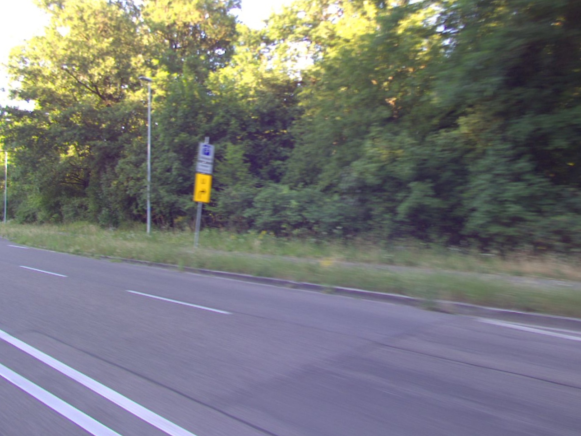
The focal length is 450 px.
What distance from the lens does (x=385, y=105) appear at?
20.6 m

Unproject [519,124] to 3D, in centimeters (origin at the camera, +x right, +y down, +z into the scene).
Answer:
(728, -291, 1482)

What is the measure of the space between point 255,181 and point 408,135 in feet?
24.3

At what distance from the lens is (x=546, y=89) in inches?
536

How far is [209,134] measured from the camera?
25.1 m

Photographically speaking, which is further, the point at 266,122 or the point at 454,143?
the point at 266,122

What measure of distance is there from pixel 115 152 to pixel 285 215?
19.0m

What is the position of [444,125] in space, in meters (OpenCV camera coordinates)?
(6.25, -3.68, 18.76)

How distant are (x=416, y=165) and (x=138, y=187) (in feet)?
54.6

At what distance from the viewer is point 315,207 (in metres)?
17.5

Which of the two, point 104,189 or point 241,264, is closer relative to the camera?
point 241,264

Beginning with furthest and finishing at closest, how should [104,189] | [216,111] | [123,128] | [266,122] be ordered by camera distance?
1. [123,128]
2. [104,189]
3. [266,122]
4. [216,111]

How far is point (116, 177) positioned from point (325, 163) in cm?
1609

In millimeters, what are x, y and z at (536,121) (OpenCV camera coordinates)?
(6715, -2583, 12777)

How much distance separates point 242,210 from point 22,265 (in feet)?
31.4

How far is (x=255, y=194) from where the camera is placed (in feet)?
66.5

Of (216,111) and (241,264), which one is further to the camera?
(216,111)

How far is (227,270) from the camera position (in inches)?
485

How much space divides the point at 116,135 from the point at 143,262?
56.3ft

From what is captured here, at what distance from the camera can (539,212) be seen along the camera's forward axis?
41.8ft

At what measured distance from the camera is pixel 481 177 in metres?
14.9

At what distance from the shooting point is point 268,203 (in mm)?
19039

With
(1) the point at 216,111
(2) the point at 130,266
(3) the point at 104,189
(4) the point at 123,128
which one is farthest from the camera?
(4) the point at 123,128
